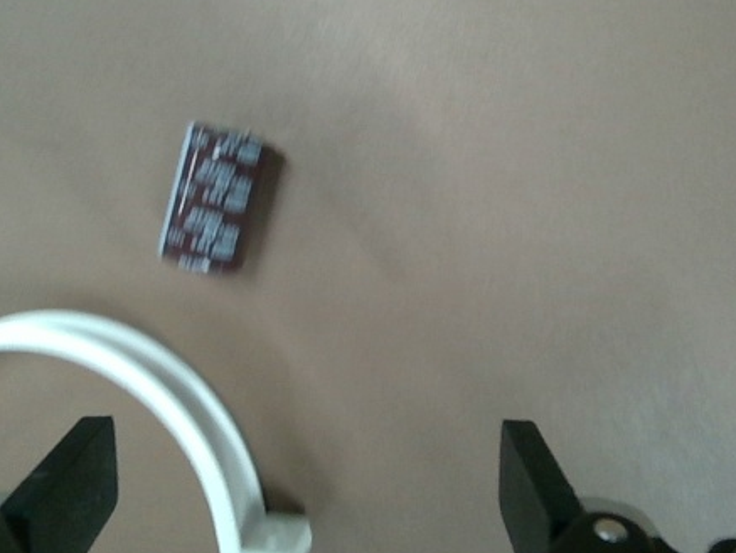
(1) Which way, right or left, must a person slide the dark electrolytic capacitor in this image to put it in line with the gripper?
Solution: right
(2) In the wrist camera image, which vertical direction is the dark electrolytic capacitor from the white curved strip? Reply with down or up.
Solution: up
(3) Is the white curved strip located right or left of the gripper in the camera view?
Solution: left
